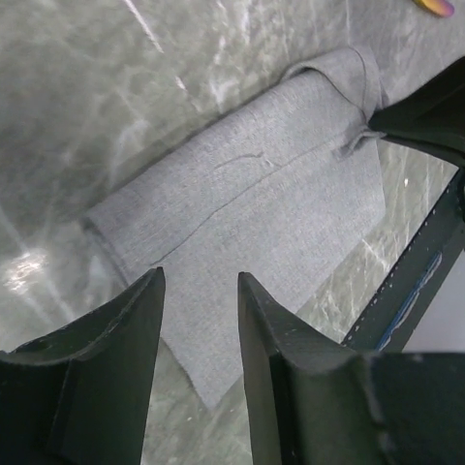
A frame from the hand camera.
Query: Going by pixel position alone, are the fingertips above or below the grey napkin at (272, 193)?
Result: Below
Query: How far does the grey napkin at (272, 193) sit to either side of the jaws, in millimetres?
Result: Right 48 mm
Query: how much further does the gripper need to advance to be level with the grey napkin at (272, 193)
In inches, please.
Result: Roughly 5.0 in
